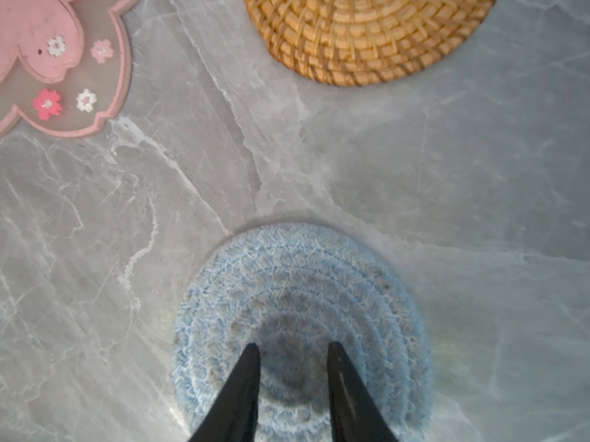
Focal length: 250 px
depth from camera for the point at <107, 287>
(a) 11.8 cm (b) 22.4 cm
(a) 11.8 cm
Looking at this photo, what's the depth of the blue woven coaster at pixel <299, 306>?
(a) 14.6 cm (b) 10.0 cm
(b) 10.0 cm
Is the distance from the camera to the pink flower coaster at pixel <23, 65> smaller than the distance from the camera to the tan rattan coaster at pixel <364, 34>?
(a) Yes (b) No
(b) No
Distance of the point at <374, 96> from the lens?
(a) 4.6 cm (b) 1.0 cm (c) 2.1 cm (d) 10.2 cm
(d) 10.2 cm
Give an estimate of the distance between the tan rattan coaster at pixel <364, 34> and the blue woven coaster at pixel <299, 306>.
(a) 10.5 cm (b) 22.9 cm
(a) 10.5 cm
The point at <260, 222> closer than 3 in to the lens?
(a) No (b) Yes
(a) No
